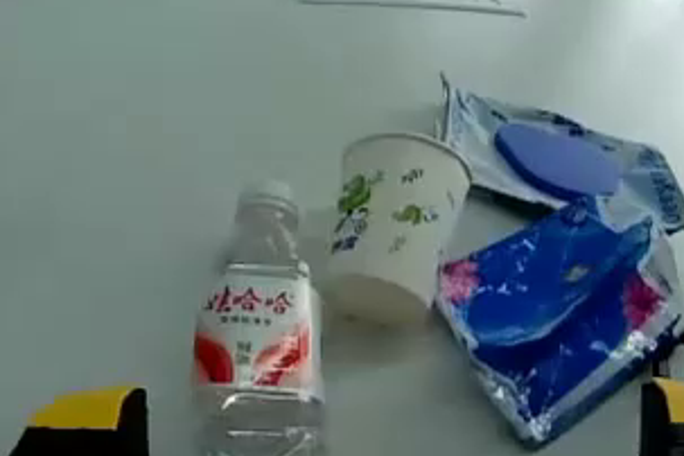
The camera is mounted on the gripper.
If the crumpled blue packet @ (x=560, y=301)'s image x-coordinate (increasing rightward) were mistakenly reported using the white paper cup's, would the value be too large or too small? Too small.
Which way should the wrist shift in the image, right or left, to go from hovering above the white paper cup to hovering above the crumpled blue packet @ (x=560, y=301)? Right.
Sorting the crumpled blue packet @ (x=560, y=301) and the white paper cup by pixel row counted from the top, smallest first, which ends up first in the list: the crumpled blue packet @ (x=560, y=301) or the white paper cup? The white paper cup.
